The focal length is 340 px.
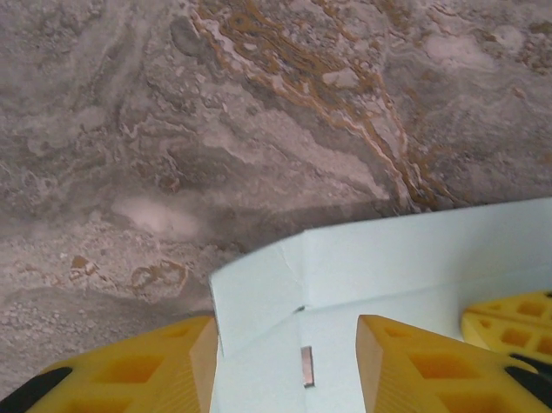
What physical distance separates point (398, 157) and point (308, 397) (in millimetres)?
119

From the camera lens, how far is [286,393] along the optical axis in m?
0.153

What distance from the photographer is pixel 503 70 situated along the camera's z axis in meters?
0.168

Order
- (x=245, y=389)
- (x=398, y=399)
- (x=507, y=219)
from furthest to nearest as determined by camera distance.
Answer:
(x=507, y=219)
(x=245, y=389)
(x=398, y=399)

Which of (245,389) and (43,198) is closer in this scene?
(43,198)

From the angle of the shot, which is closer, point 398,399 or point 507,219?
point 398,399

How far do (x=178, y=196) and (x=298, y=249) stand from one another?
5.3 cm

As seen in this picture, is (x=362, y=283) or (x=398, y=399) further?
(x=362, y=283)

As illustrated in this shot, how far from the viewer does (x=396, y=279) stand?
162 millimetres

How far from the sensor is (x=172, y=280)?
140 millimetres

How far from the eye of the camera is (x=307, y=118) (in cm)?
14.7

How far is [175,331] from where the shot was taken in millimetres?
81

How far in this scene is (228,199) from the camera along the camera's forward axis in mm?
142

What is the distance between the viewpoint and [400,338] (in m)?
0.074

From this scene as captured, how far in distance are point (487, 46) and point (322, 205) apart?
11.5 cm

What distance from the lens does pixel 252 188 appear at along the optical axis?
0.473 ft

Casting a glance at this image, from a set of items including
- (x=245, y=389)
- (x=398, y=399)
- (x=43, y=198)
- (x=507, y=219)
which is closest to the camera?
(x=398, y=399)

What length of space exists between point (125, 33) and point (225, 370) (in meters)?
0.140

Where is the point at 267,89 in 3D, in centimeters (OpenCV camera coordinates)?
(-0.3, -4.9, 14.2)

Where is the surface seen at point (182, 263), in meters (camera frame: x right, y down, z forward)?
(-0.038, 0.024, 0.140)

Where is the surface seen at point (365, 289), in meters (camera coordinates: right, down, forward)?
(0.042, 0.038, 0.158)

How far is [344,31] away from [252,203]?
0.277ft

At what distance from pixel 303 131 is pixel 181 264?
2.98 inches
